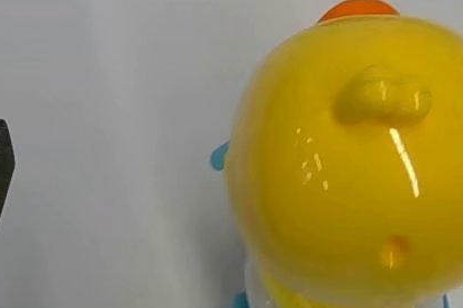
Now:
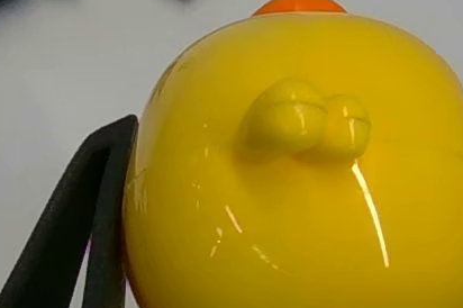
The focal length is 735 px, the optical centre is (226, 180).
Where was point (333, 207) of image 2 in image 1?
moved
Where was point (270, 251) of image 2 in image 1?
moved
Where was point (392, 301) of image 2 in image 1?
moved
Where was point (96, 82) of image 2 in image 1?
out of view
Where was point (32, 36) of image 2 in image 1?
out of view
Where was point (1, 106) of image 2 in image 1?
out of view
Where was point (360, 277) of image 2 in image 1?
moved
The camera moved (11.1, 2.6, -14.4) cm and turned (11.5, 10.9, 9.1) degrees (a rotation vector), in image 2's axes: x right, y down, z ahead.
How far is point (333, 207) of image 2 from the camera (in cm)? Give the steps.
Match in image 1: it moved, so can't triangulate
Estimated depth ≈ 9.5 cm
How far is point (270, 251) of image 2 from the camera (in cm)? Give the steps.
Match in image 1: it moved, so can't triangulate
Estimated depth ≈ 9.6 cm
